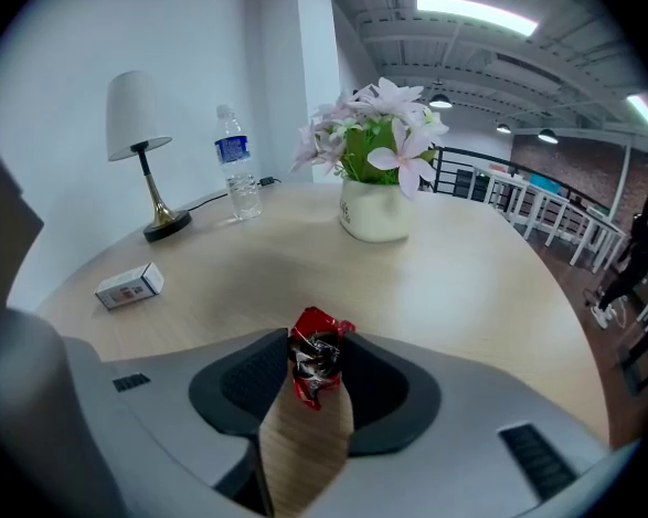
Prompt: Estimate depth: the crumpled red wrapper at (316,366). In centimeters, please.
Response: 10.2cm

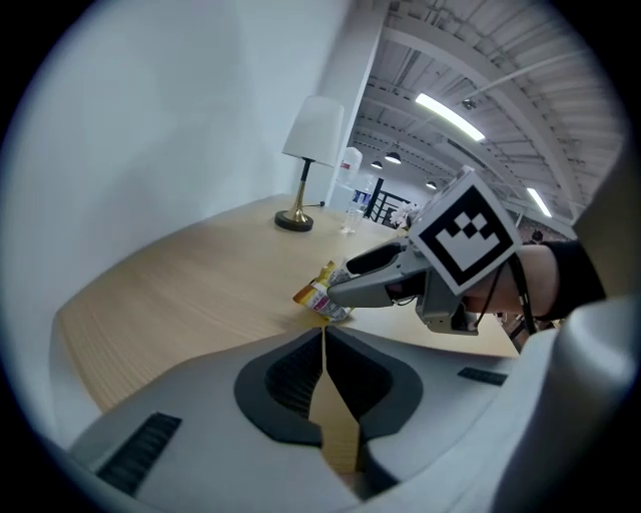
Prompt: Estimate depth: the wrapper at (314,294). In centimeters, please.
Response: 20.4cm

